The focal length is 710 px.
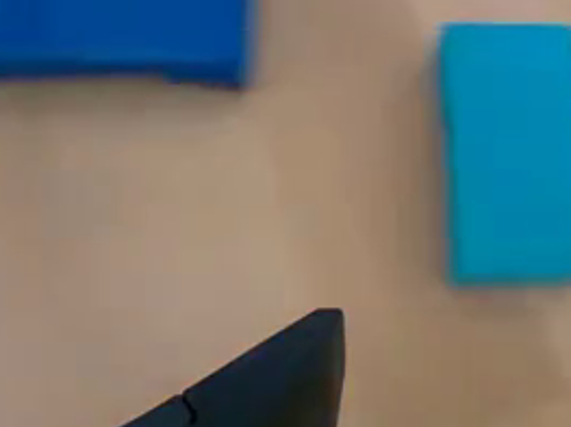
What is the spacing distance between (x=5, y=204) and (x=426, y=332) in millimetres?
97

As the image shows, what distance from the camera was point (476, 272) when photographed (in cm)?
14.8

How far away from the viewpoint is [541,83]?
157mm

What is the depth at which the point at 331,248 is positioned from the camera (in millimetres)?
164

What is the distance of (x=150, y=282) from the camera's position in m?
0.164

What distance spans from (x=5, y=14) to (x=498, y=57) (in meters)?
0.108

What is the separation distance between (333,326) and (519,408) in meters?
0.076

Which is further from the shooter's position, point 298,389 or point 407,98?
point 407,98

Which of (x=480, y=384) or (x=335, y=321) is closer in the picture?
(x=335, y=321)

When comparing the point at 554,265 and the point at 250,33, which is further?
the point at 250,33

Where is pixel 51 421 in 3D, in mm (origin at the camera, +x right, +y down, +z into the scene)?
(-47, 43, 157)

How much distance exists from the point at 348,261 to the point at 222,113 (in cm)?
4.6

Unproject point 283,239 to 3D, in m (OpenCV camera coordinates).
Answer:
(0.000, 0.006, 0.165)

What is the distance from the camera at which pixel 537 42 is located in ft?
0.524

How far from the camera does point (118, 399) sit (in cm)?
15.7

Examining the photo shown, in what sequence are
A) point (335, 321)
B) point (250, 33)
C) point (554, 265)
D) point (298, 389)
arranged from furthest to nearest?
point (250, 33)
point (554, 265)
point (335, 321)
point (298, 389)

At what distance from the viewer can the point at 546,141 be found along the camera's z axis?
0.153 metres

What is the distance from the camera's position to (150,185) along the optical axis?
6.66 inches

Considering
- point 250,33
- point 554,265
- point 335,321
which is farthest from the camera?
point 250,33

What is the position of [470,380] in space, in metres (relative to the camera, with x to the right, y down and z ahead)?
(0.042, 0.038, 0.156)

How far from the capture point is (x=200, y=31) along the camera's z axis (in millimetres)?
165

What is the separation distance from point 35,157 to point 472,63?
3.97 inches

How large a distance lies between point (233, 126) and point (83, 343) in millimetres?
58
